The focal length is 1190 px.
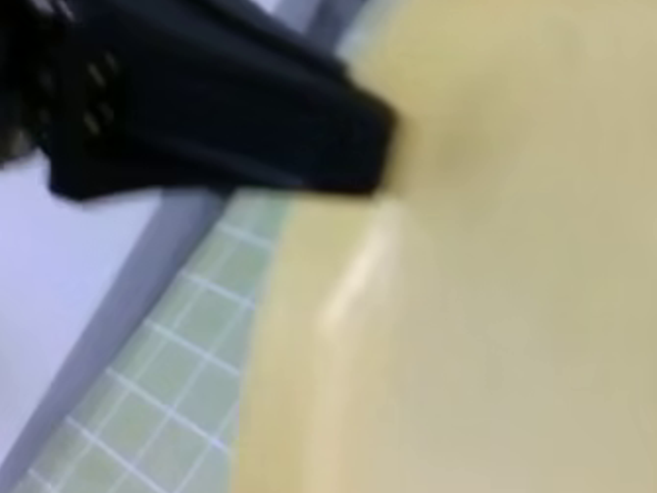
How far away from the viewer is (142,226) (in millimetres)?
866

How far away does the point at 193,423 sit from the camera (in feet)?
2.45

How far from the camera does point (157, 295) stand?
2.819 feet

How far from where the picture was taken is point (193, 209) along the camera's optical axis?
89.0 cm

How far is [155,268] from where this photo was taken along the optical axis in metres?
0.87

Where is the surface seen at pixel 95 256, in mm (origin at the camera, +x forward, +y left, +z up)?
(888, 175, -7)

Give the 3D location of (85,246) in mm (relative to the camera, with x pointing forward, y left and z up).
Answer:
(904, 186, 0)

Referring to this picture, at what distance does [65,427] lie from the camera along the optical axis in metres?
0.82

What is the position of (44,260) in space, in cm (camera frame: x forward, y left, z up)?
(92.9, 22.3, -1.1)

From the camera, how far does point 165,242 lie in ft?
2.86

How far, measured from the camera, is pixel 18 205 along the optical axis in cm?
99.8

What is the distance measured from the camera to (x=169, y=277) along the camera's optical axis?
0.86m

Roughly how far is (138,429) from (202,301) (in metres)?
0.10
